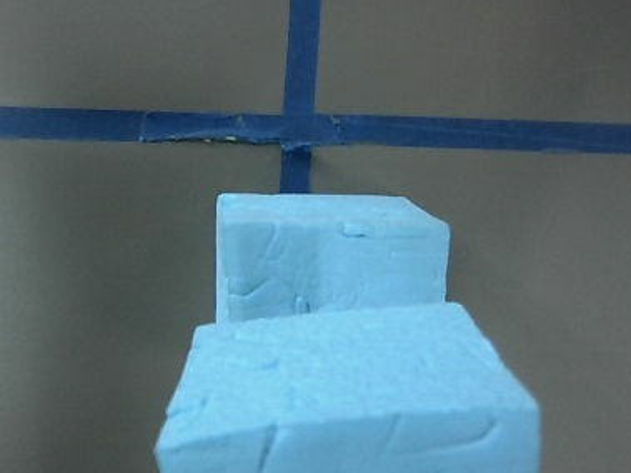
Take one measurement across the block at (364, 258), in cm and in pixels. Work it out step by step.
True span ≈ 5.9 cm
Endpoints: (218, 257), (447, 260)
Span in pixels = √((447 - 218)² + (260 - 257)²) = 229 px
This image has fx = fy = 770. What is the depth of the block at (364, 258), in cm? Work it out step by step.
Depth = focal length × true span / span in pixels = 770 × 5.9 / 229 = 19.8 cm
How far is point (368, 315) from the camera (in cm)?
15.6
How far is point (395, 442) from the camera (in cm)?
11.9
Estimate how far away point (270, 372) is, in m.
0.135
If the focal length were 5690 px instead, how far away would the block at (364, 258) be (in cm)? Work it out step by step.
Depth = focal length × true span / span in pixels = 5690 × 5.9 / 229 = 146.6 cm
